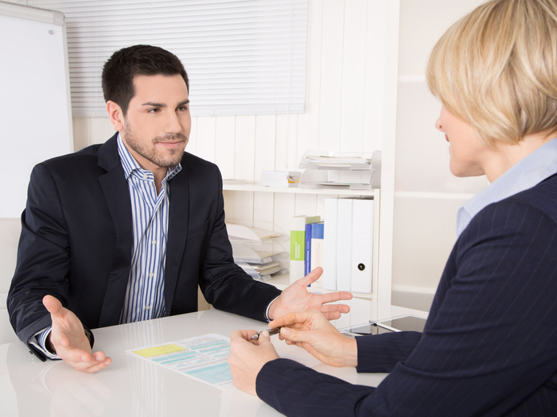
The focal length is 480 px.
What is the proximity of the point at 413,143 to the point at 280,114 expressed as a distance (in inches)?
31.8

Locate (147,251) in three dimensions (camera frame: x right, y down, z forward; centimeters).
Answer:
(-43, 14, 160)

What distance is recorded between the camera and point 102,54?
2.91m

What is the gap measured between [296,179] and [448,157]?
70 centimetres

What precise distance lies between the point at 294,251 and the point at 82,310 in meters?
1.04

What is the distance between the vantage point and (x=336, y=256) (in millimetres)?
2163

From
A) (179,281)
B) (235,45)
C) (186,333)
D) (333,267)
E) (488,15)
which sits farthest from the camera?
(235,45)

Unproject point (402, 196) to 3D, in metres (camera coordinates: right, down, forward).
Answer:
(0.53, -0.05, 2.08)

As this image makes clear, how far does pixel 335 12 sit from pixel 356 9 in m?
0.10

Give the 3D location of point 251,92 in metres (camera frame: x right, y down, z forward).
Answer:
(-0.15, -0.63, 2.62)

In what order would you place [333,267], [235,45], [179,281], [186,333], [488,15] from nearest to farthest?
1. [488,15]
2. [186,333]
3. [179,281]
4. [333,267]
5. [235,45]

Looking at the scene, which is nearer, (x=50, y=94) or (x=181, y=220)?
(x=181, y=220)

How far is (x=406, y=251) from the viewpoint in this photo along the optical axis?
6.85 feet

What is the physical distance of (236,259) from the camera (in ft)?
7.69

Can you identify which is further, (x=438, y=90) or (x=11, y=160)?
(x=11, y=160)

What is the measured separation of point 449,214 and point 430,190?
0.13 m

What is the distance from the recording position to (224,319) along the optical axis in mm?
1407

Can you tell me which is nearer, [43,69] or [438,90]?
[438,90]

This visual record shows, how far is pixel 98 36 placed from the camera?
2912mm

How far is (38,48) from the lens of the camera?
2.71 meters

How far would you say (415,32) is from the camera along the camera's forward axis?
201 cm

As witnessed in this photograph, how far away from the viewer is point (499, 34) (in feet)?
2.23

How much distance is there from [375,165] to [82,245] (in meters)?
1.29
